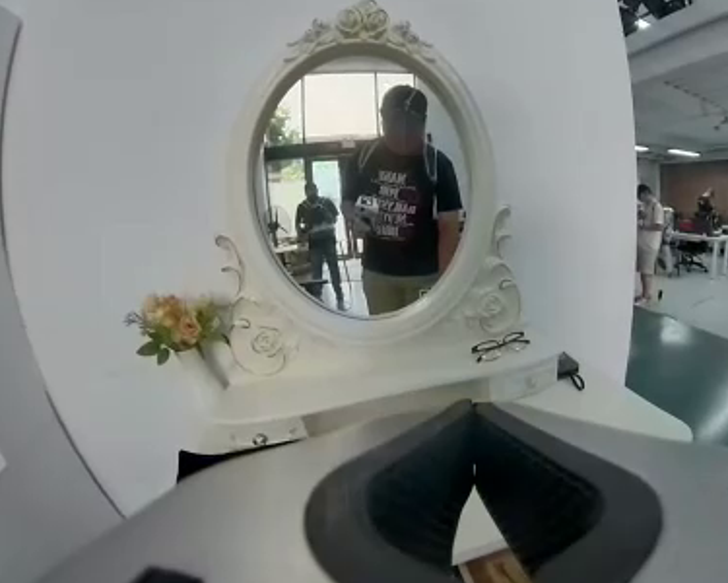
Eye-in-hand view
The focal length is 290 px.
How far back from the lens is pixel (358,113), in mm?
550 mm.
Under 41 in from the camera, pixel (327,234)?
yes
